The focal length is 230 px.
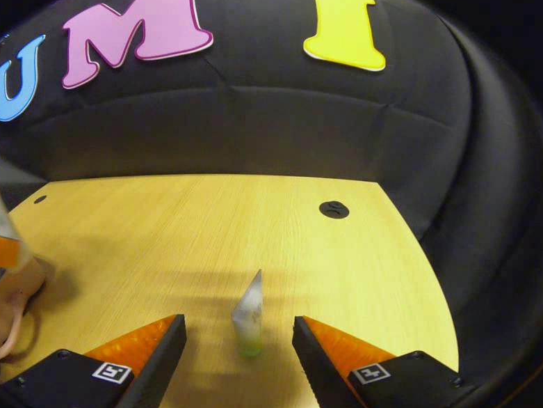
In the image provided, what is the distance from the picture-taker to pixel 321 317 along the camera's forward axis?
214mm

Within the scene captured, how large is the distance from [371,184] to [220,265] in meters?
0.424

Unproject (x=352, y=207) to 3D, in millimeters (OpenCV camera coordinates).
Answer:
(160, 5, 416)

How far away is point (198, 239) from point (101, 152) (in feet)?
1.398

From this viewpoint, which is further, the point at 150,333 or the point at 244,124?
the point at 244,124

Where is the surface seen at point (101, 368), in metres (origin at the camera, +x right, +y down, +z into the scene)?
(-0.066, 0.075, 0.045)

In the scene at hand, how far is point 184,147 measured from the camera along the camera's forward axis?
47.1cm

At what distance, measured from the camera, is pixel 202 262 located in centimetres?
28.0

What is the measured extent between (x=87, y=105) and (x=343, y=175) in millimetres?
648

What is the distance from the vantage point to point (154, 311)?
0.666ft

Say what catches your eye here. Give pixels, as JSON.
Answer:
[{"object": "small tube", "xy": [247, 315]}]

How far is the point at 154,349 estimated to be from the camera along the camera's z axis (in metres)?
0.080

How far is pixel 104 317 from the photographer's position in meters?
0.180

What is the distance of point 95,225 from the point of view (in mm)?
333

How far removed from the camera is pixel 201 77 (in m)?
0.350

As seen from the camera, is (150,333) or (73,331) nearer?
(150,333)

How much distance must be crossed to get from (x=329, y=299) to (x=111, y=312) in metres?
0.271

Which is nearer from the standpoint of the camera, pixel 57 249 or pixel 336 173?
pixel 57 249
